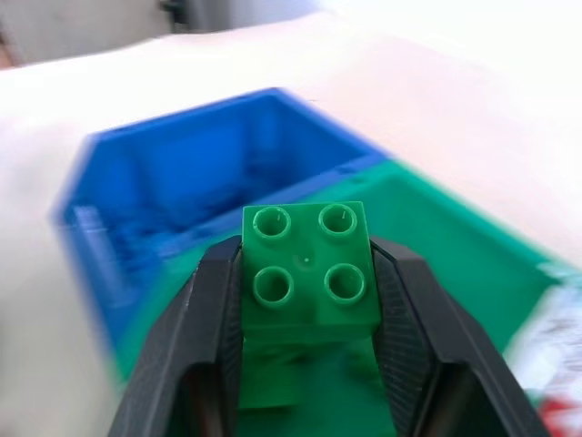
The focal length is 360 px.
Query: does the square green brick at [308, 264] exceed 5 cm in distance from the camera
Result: yes
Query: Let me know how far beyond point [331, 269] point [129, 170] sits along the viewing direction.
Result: 15.2 cm
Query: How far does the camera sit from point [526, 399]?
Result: 5.5 cm
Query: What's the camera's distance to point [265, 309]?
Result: 7.9 cm
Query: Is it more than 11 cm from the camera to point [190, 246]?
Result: yes
